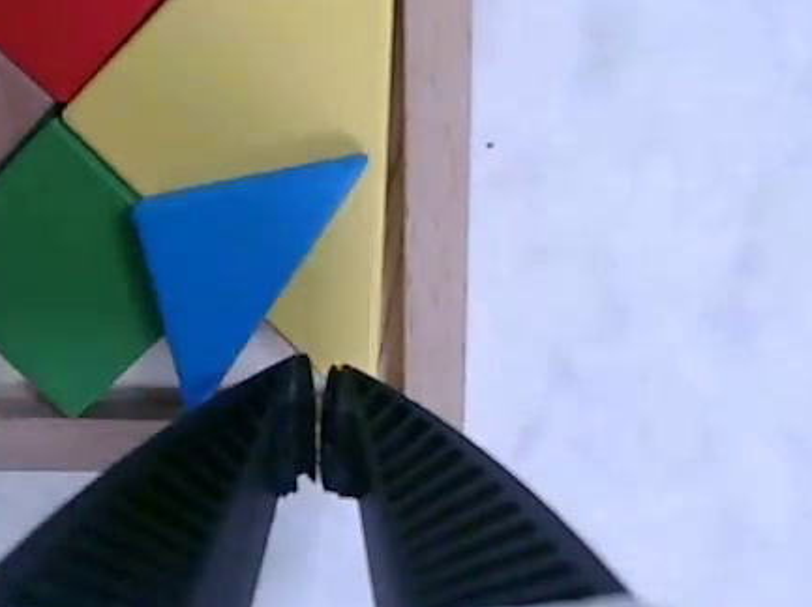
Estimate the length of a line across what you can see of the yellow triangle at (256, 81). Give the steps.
True size ≈ 4.1 cm
Edges: (96, 75), (388, 87)
Size in pixels = √((388 - 96)² + (87 - 75)²) = 292 px
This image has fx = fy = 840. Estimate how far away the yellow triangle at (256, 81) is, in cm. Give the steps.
Depth = focal length × true size / size in pixels = 840 × 4.1 / 292 = 11.8 cm
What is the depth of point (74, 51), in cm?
11.8
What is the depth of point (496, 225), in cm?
13.1
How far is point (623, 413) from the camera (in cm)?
14.0
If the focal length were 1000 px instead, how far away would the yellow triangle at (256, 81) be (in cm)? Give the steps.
Depth = focal length × true size / size in pixels = 1000 × 4.1 / 292 = 14.0 cm
